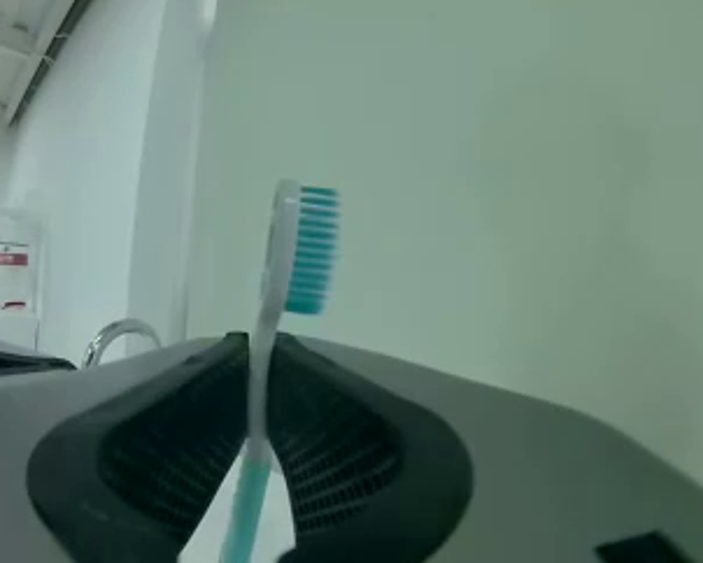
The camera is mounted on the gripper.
<question>Is point [212, 182] farther from the camera than point [52, 261], or is it the other way around?</question>
<answer>Point [52, 261] is further.</answer>
<question>What is the distance between point [466, 312] and point [70, 266], measured point to point? Report lengths in cm.</question>
<answer>~119.3 cm</answer>
<question>How much distance separates the camera from point [84, 129]? Report lengths in cm.</question>
<answer>Maybe 100.0 cm.</answer>
<question>distance point [531, 166] and point [24, 254]
Report lengths in cm.</question>
<answer>They're about 187.6 cm apart.</answer>
<question>Farther one, point [24, 254] or point [531, 166]?</question>
<answer>That's point [24, 254].</answer>
